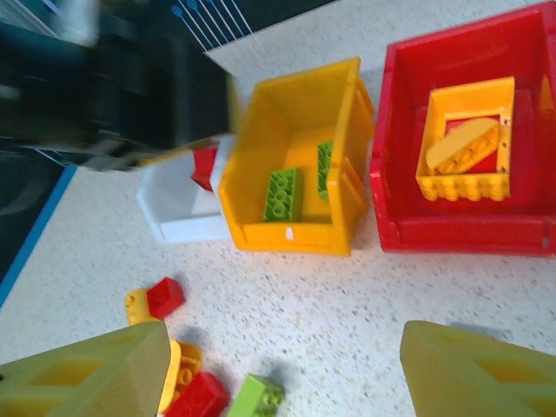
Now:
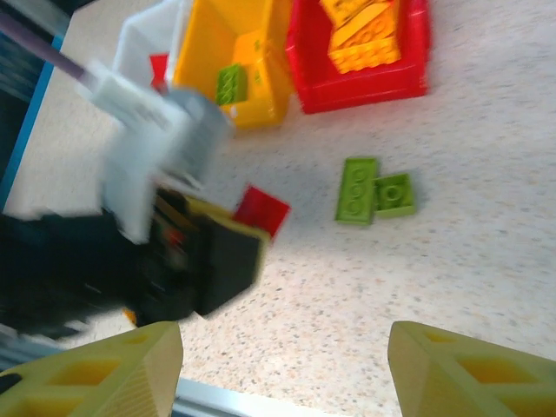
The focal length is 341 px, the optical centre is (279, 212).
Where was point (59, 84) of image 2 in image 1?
hidden
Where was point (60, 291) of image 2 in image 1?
out of view
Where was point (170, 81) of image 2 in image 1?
[216, 186]
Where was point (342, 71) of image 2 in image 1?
[430, 197]
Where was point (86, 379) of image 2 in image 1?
on the gripper
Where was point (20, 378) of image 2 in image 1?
on the gripper
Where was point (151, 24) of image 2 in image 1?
hidden
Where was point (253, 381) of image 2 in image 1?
out of view
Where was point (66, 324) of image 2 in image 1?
moved
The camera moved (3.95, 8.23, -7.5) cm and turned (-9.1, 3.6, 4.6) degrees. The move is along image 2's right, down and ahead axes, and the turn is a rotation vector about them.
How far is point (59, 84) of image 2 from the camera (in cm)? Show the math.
Match in image 1: hidden, so can't triangulate
Depth ≈ 70.9 cm
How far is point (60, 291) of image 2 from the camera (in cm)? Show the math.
Match in image 1: out of view, so can't triangulate
Depth ≈ 14.8 cm
